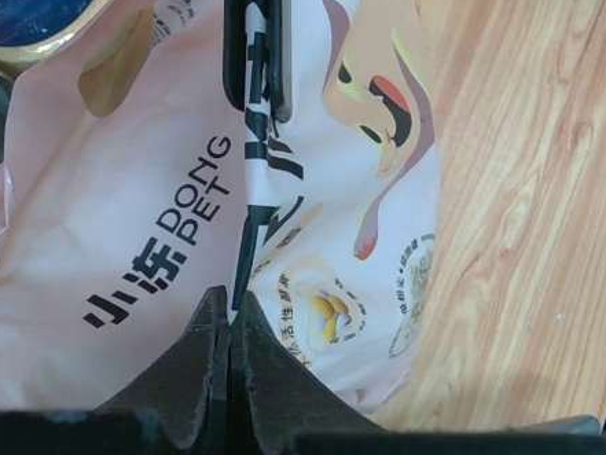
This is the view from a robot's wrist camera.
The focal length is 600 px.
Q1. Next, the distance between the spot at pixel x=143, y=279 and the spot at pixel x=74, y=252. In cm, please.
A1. 2.1 cm

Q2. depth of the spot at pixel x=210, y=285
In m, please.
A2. 0.156 m

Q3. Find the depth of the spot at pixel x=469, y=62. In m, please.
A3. 0.315 m

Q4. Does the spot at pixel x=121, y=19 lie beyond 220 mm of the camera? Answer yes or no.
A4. no

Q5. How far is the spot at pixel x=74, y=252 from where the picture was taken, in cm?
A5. 15.5 cm

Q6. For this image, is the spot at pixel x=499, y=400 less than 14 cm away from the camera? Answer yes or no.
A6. no

